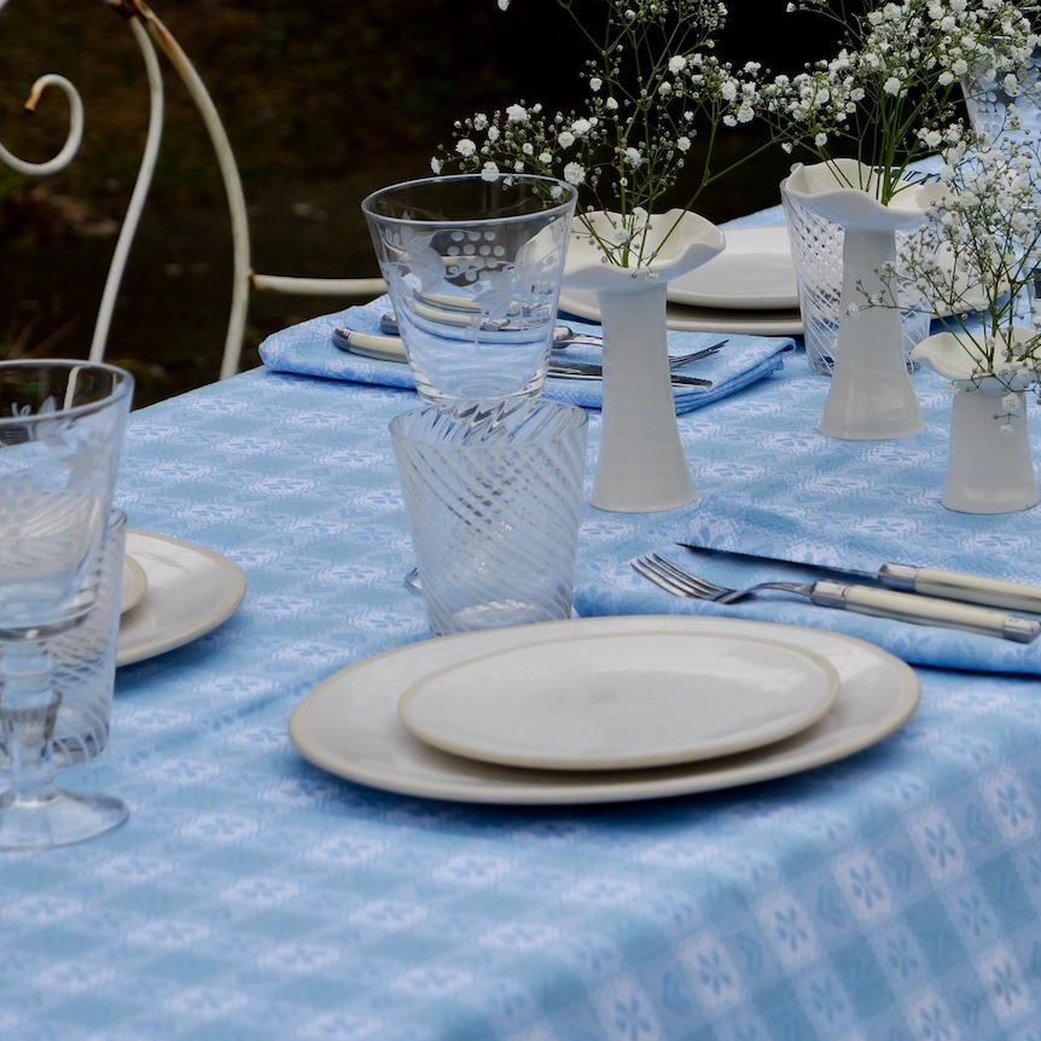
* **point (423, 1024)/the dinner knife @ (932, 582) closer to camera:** Point (423, 1024)
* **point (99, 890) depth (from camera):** 1.51 m
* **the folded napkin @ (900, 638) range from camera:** 1.69 m
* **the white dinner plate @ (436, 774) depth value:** 1.57 m
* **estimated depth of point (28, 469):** 1.51 m
